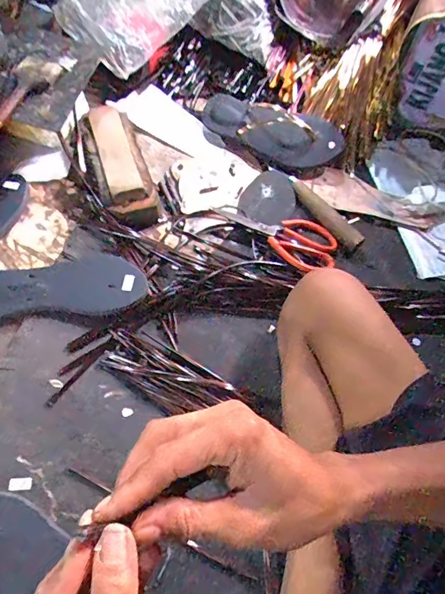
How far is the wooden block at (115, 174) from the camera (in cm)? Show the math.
Edges: (94, 108), (141, 229)
Actual size parallel to the image plane ~ 21.2 cm
Apparent size = sqrt((141 - 94)**2 + (229 - 108)**2) = 130 px
Focal length ~ 420 px
Depth = focal length * actual size / apparent size = 420 * 21.2 / 130 = 68.5 cm
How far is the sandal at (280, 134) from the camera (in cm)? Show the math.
Edges: (201, 115), (341, 155)
Actual size parallel to the image plane ~ 25.7 cm
Apparent size = sqrt((341 - 201)**2 + (155 - 115)**2) = 146 px
Depth = focal length * actual size / apparent size = 420 * 25.7 / 146 = 73.9 cm
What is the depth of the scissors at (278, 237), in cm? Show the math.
Edges: (212, 210), (333, 266)
Actual size parallel to the image plane ~ 21.0 cm
Apparent size = sqrt((333 - 212)**2 + (266 - 210)**2) = 133 px
Depth = focal length * actual size / apparent size = 420 * 21.0 / 133 = 66.3 cm
